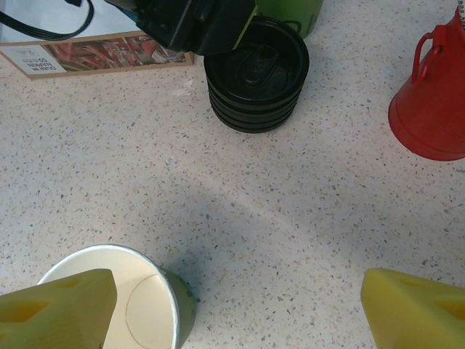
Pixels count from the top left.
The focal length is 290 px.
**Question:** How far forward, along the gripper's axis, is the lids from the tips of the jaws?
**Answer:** 8.1 in.

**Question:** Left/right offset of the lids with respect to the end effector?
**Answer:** 0.7 in right.

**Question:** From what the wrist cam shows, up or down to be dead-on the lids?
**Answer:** Up.

